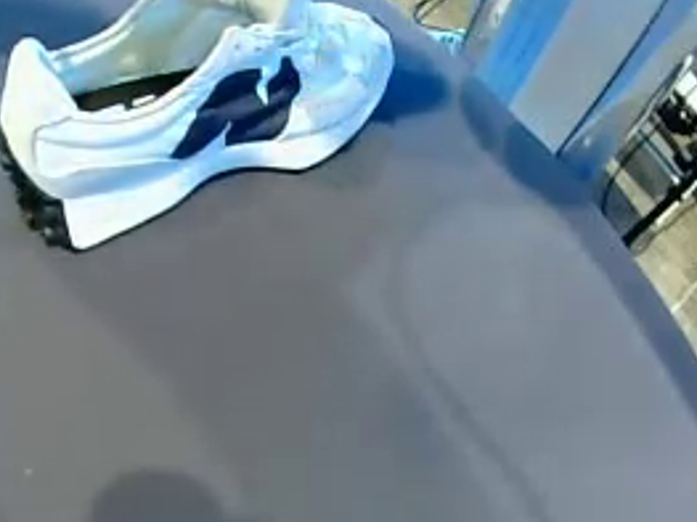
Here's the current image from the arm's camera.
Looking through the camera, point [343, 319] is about 33.2 cm away.
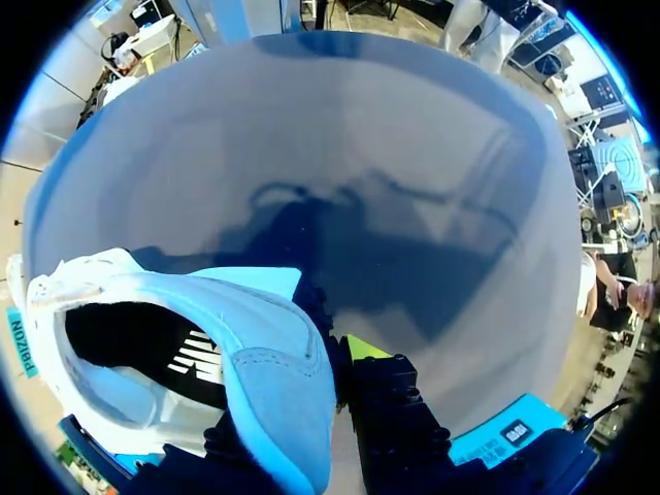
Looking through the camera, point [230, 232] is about 18.2 cm away.
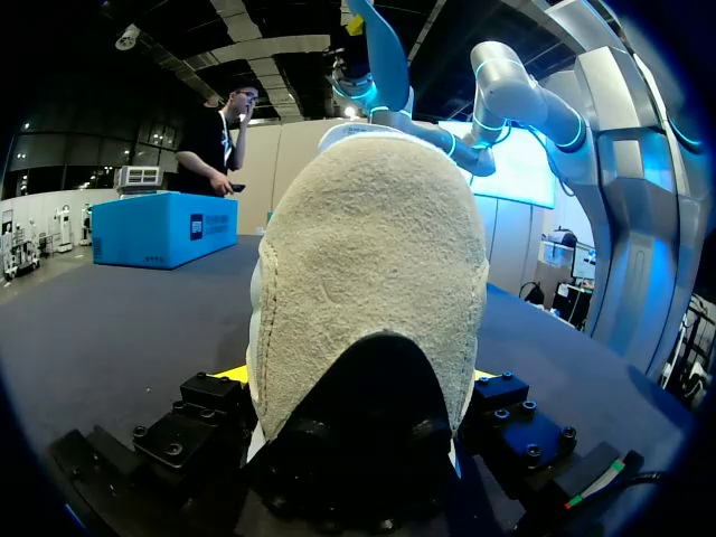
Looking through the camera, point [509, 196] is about 150.5 cm away.
